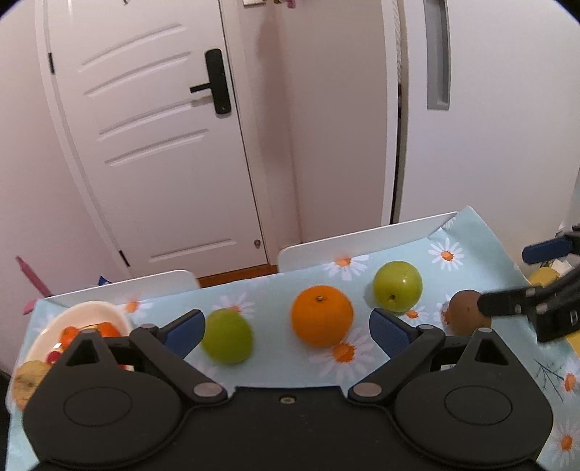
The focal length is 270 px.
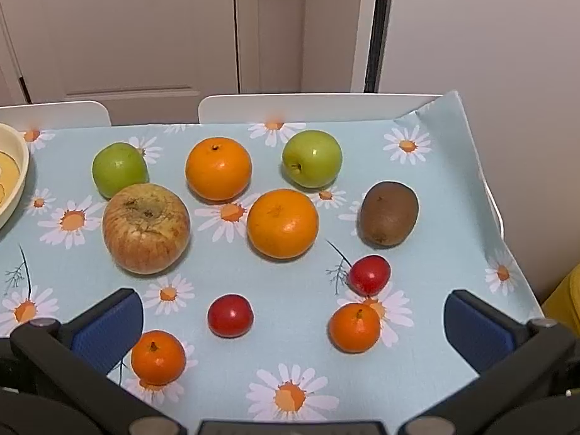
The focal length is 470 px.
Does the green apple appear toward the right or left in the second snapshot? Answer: left
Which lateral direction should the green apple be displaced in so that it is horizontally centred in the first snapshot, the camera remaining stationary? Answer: left
